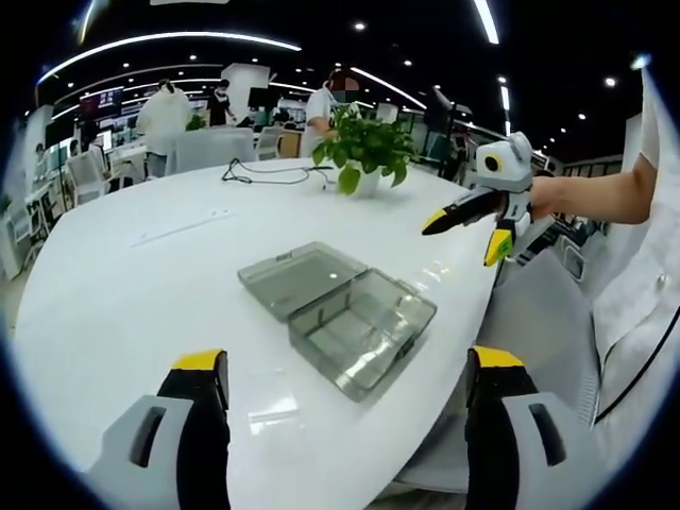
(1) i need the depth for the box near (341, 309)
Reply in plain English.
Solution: The depth of the box near (341, 309) is 11.9 in.
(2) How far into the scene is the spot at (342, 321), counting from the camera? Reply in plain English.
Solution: The distance between the lens and the spot at (342, 321) is 11.3 in.
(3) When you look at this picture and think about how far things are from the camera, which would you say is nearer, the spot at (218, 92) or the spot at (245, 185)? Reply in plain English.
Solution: Between the spot at (218, 92) and the spot at (245, 185), the one that comes first in depth is the spot at (245, 185).
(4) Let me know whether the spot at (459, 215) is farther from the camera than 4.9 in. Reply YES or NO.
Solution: YES
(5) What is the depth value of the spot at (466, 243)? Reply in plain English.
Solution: From where the picture was taken, the spot at (466, 243) is about 23.3 in away.
